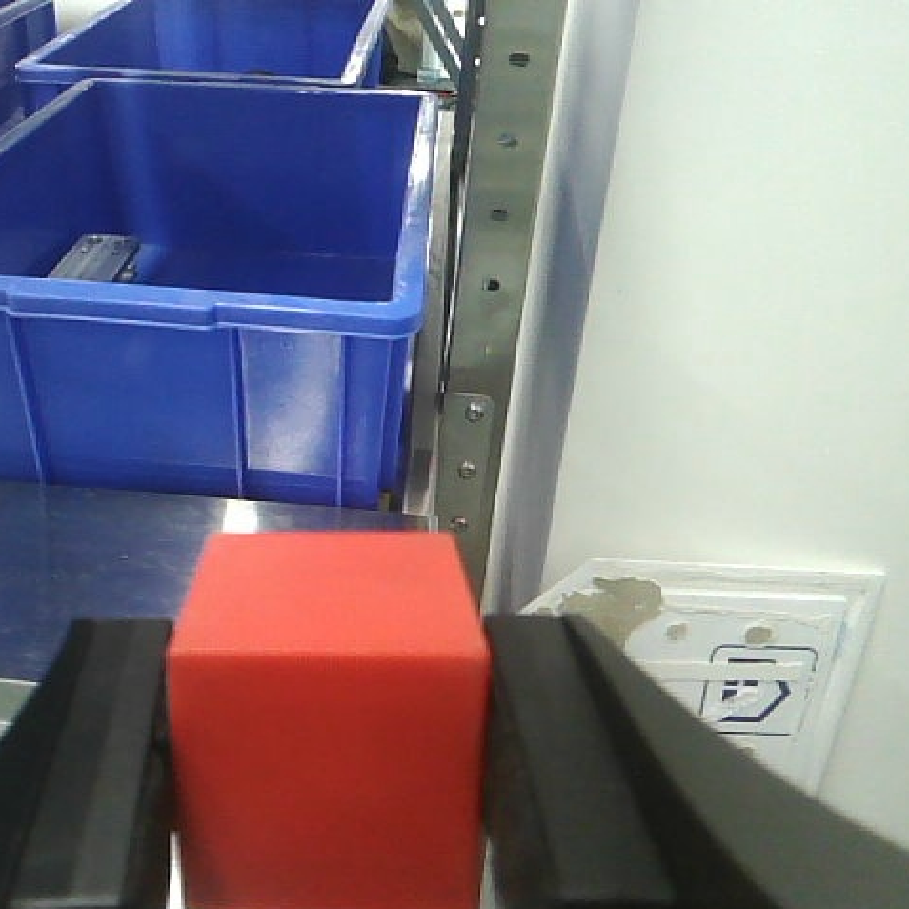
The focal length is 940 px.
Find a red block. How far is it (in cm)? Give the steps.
Location: (328, 652)
Edge pixels: (170, 724), (483, 724)
Apparent size = 483 - 170 = 313 px
Actual size ≈ 3.2 cm
Distance = focal length × actual size / apparent size = 940 × 3.2 / 313 = 9.6 cm
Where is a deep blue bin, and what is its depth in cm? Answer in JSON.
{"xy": [242, 370], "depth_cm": 56.7}
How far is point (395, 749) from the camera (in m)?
0.098
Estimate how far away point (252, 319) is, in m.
0.536
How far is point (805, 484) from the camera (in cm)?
79.8
